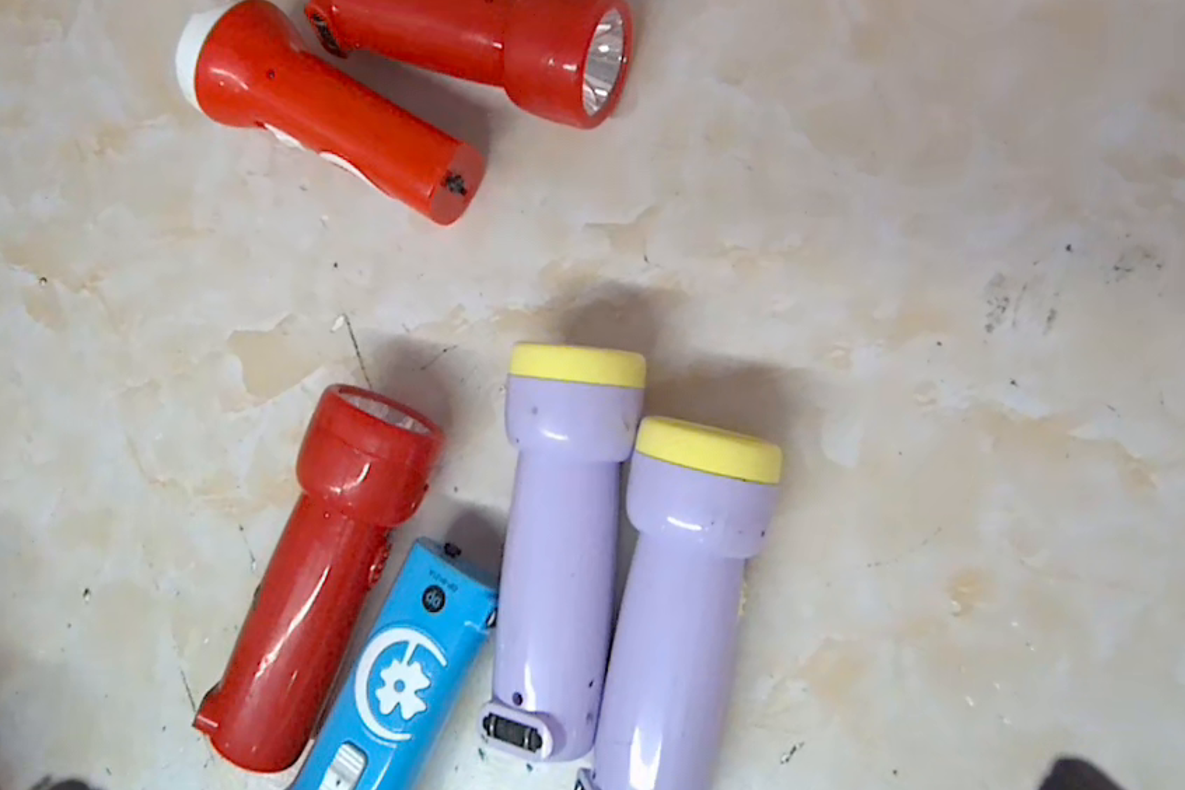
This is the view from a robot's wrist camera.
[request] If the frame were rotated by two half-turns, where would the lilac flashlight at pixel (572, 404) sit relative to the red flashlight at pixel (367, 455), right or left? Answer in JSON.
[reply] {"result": "right"}
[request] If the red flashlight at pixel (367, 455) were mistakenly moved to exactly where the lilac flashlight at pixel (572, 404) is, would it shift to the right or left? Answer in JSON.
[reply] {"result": "right"}
